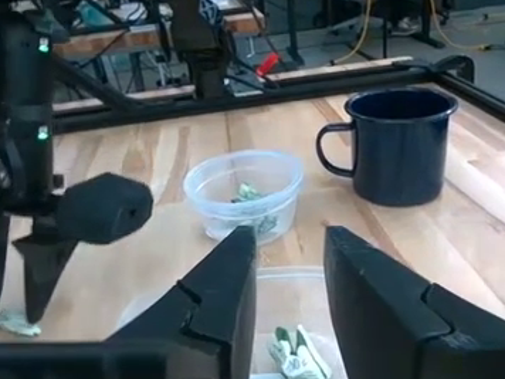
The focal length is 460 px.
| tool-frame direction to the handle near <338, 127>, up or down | down |
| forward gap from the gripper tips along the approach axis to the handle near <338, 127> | 13.7 inches |
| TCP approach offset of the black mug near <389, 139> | 11.7 inches |
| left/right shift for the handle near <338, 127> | right by 2.7 inches |
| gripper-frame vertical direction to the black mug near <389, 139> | down |
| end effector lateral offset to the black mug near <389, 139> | right by 4.2 inches |
